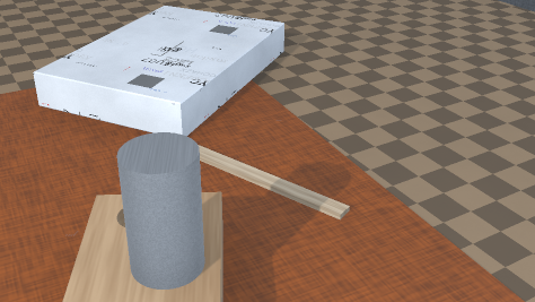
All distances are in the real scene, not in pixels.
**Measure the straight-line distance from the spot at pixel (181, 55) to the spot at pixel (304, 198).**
18 cm

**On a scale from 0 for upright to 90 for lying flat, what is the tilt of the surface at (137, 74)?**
90°

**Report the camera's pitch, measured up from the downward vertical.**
59°

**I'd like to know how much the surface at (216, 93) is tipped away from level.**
90°

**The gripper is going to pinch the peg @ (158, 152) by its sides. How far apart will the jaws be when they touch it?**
3 cm

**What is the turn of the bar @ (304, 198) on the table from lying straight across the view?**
36°

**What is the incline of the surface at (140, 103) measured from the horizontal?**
90°

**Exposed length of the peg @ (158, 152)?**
6 cm

